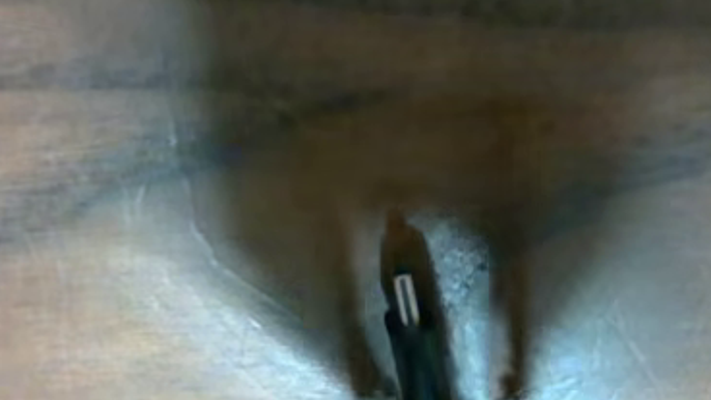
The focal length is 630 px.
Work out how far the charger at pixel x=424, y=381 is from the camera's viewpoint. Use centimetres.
8.9 cm
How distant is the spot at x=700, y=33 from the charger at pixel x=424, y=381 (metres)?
0.057 m
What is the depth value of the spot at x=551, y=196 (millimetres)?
79 mm
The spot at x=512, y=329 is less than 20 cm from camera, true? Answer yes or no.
Yes
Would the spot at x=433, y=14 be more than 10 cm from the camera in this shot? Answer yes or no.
No
